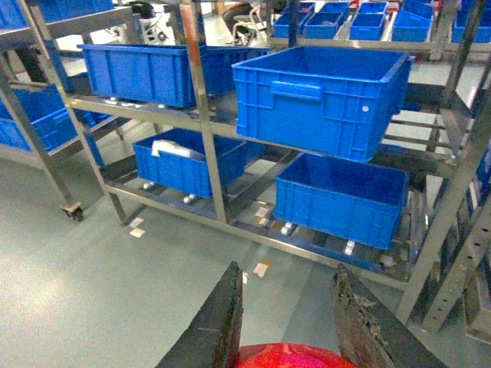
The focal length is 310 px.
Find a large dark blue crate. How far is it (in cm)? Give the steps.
Location: (354, 201)
Endpoints: (277, 176), (400, 212)
Span in the image = √((400 - 277)² + (212 - 176)²) = 128 px
True span ≈ 41.7 cm
Depth = focal length × true span / span in the image = 310 × 41.7 / 128 = 101.0 cm
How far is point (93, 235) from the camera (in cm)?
150.7
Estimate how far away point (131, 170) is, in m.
1.52
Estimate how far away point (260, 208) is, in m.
1.59
